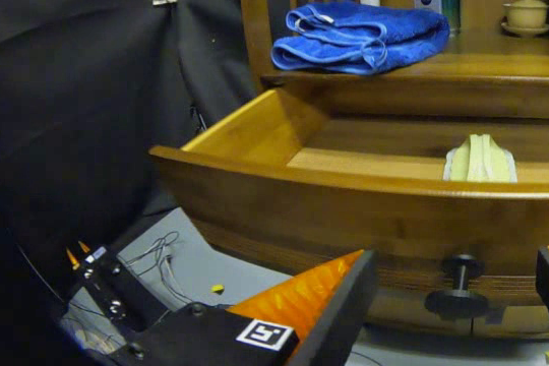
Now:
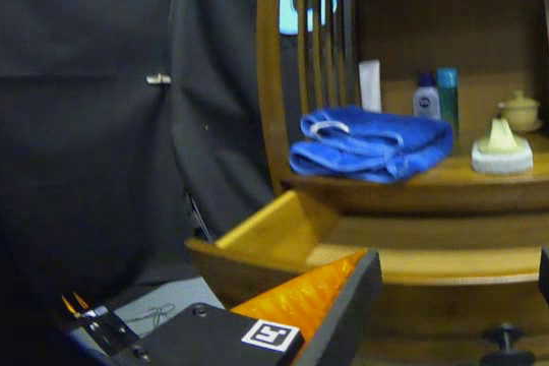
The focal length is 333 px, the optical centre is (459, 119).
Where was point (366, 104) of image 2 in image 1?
[363, 1]
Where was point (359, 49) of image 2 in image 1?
out of view
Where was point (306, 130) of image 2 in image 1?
[291, 25]
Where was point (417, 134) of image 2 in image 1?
[405, 25]
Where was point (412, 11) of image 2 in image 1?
out of view
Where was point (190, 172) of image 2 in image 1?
[196, 89]
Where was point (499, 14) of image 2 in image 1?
out of view
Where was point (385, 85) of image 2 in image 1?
out of view
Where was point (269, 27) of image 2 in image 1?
out of view
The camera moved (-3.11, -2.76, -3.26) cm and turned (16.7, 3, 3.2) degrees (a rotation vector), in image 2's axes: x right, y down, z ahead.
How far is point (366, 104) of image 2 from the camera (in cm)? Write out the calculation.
Match in image 1: (363, 1)
Lens distortion: too large to triangulate
Depth ≈ 63.0 cm
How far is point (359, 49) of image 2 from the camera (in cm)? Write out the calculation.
Match in image 1: out of view, so can't triangulate
Depth ≈ 68.3 cm
